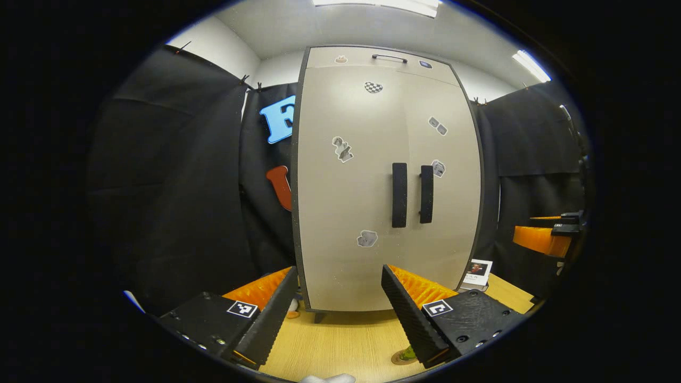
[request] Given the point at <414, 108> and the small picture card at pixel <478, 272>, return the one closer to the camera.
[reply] the point at <414, 108>
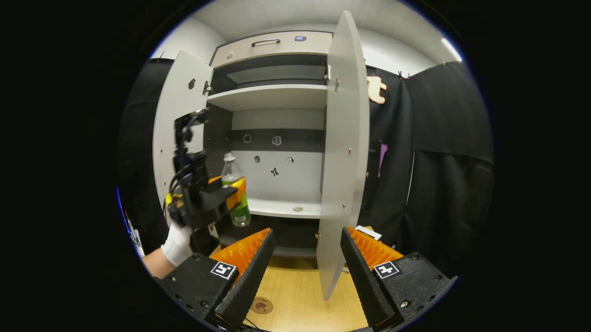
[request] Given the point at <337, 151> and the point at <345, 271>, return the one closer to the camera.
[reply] the point at <337, 151>
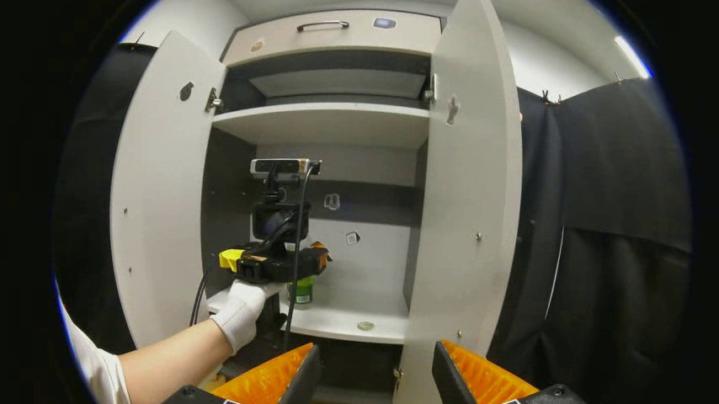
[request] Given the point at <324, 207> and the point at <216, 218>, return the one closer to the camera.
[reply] the point at <216, 218>
